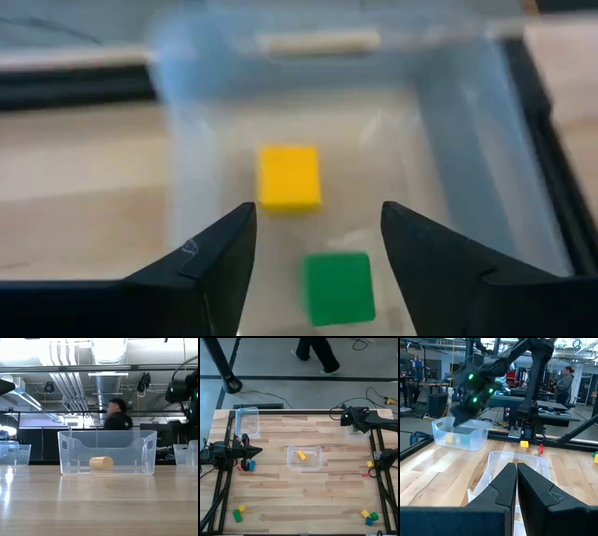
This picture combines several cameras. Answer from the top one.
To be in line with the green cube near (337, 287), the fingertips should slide 0.9 cm to the right.
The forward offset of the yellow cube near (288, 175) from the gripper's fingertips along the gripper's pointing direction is 5.1 cm.
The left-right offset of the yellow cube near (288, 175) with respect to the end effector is 1.6 cm to the left.
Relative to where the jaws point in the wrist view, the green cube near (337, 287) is 5.2 cm down.
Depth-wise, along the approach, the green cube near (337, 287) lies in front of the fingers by 2.3 cm.
